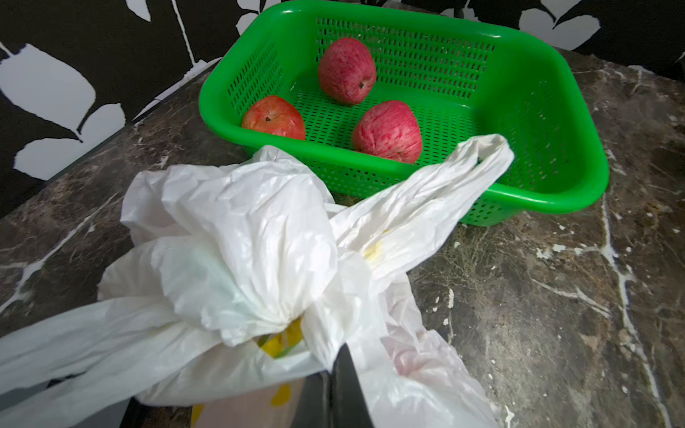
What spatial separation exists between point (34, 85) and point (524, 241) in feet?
1.91

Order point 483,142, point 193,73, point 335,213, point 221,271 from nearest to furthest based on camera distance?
point 221,271 < point 335,213 < point 483,142 < point 193,73

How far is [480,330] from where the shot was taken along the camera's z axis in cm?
25.3

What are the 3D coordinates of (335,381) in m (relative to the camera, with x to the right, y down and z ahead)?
(-0.002, 0.043, 0.073)

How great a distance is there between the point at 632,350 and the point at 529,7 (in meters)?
0.62

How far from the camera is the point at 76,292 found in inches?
9.36

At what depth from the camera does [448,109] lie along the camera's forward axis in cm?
40.1

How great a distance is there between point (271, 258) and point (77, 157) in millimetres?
434

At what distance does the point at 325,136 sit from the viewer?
1.175 feet

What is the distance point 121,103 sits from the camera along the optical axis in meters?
0.36

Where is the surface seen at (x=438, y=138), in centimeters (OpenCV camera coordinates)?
(13.2, -9.9, 36.9)

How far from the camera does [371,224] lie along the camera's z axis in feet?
0.43

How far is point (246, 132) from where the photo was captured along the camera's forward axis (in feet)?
0.74

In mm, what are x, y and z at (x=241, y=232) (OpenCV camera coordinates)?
(-36, 6, 91)

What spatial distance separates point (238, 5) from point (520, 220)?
1.849ft

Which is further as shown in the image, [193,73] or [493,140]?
[193,73]

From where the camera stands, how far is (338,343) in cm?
8.4

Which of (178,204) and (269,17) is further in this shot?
(269,17)

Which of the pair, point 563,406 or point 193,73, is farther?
point 193,73

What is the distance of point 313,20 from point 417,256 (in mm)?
366

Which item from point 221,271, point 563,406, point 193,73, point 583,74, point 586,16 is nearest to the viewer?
point 221,271

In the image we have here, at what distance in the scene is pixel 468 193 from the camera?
0.14 m

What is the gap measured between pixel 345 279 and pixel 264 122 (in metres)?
0.23
